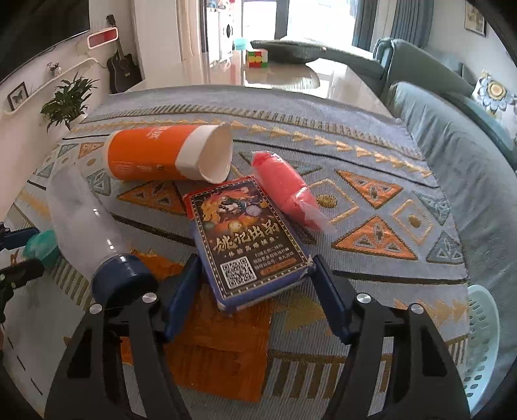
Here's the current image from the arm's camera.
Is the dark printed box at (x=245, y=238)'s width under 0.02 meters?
No
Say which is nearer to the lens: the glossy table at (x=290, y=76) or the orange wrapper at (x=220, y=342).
The orange wrapper is nearer.
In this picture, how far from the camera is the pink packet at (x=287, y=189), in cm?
I'd say 12.1 centimeters.
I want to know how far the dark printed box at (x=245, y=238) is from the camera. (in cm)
Roughly 11.6 centimeters from the viewpoint.
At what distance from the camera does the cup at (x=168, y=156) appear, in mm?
That's 122 millimeters.
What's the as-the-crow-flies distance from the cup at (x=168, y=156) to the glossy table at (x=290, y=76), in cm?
Approximately 42.7 centimeters.
